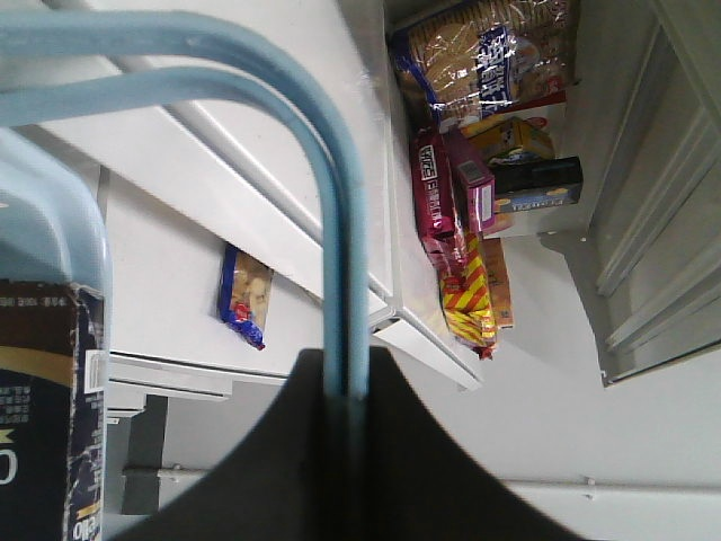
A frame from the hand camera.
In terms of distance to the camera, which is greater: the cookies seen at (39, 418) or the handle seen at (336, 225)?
cookies
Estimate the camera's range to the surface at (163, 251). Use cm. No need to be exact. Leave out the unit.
67
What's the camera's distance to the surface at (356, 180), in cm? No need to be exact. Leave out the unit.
10
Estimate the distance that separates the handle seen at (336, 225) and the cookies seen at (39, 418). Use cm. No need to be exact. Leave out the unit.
16
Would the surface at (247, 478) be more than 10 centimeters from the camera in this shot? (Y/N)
N
